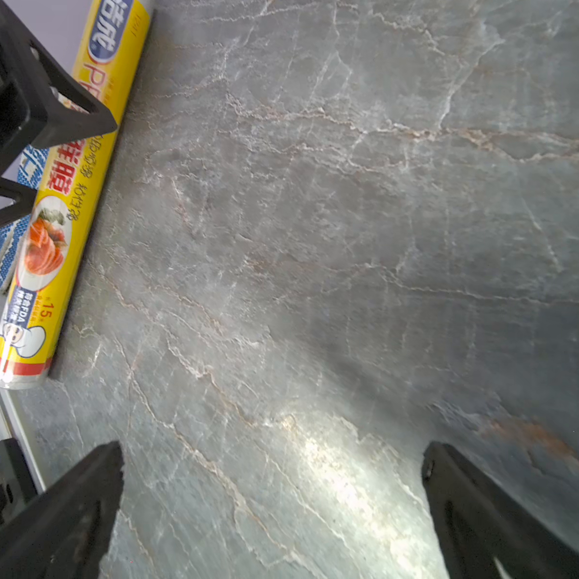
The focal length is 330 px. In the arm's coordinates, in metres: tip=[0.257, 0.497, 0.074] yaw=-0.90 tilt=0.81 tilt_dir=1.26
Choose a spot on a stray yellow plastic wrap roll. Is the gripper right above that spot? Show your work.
Stray yellow plastic wrap roll: at (118, 20)
Where the gripper would land: (337, 427)
Error right in the picture ≈ -0.148 m
Error up in the picture ≈ 0.253 m
Picture right, in the arm's axes = (cos(yaw), sin(yaw)) = (cos(-0.90), sin(-0.90)) = (0.622, -0.783)
Picture up, in the arm's axes = (-sin(yaw), cos(yaw)) = (0.783, 0.622)
Move = error right * picture right + error up * picture up = -0.148 * (0.622, -0.783) + 0.253 * (0.783, 0.622) = (0.106, 0.273) m
New position = tip + move = (0.257, 0.497) + (0.106, 0.273) = (0.363, 0.770) m
Length of the move = sqrt(0.106^2 + 0.273^2) = 0.293 m
Lined up (within 0.02 m)? 0.293 >= 0.02, so no
